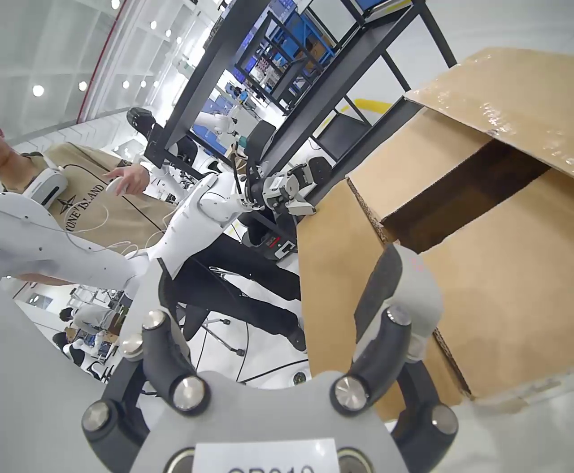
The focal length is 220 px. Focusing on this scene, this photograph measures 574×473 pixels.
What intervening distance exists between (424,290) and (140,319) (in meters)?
0.11

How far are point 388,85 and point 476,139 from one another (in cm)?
200.7

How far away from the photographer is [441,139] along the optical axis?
23.5 cm

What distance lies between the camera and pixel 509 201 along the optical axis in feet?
0.52

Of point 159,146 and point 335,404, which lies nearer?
point 335,404

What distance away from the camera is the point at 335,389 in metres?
0.06

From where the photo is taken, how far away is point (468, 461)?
19.8 centimetres

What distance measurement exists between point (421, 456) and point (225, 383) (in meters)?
0.06

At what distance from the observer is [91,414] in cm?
6.1

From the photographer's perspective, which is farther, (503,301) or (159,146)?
(159,146)

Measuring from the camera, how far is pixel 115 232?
31.36 inches

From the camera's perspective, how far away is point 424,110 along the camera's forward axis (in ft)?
0.89

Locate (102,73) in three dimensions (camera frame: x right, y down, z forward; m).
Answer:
(-3.340, -3.193, 3.800)

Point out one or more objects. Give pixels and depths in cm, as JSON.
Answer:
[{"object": "cardboard", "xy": [341, 251], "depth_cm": 27.0}]

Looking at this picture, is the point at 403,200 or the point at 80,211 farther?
the point at 80,211

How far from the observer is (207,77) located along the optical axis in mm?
620

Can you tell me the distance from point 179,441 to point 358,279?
0.685ft

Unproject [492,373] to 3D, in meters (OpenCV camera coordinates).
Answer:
(0.132, 0.082, 0.122)
